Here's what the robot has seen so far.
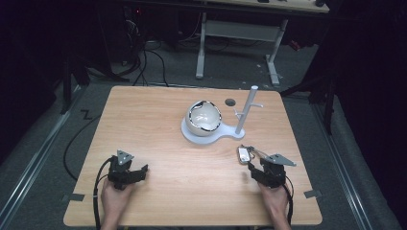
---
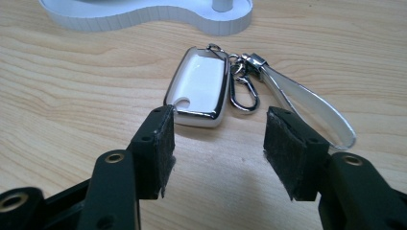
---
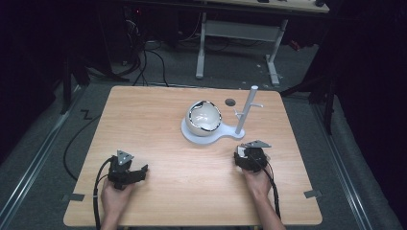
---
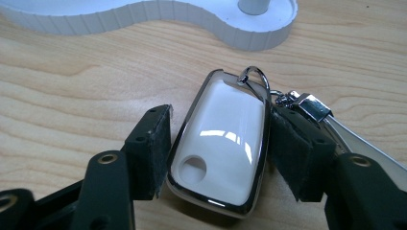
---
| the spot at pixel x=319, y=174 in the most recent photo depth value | 0.067 m |
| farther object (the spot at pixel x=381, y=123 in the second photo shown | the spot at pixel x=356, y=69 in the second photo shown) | The spot at pixel x=356, y=69 in the second photo shown |
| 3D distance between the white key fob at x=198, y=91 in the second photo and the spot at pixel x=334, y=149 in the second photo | 0.093 m |
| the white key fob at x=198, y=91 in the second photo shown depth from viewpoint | 0.144 m |
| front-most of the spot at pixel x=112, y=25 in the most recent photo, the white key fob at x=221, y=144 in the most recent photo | The white key fob at x=221, y=144 in the most recent photo |
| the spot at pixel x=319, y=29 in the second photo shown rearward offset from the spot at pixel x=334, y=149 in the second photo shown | 0.071 m |
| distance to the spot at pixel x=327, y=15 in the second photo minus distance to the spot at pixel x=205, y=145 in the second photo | 0.074 m |
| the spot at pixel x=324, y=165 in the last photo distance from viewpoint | 0.066 m |
